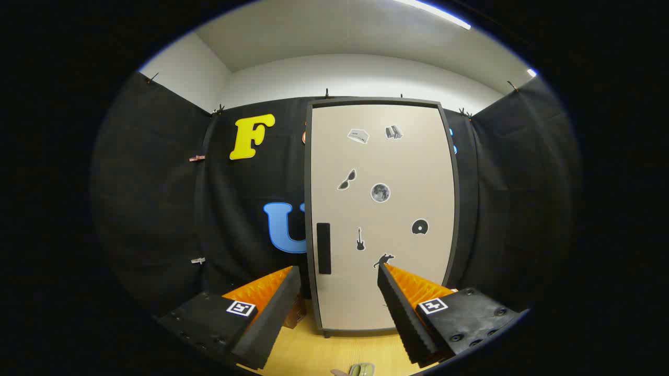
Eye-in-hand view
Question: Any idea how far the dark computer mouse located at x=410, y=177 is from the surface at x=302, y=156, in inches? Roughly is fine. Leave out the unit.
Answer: Not in the image

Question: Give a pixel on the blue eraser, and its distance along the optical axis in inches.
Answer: Not in view

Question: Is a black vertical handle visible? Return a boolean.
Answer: True

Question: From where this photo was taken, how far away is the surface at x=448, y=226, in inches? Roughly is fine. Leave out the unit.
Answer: 13

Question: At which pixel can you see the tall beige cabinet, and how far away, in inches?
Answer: x=384, y=220, 14 in

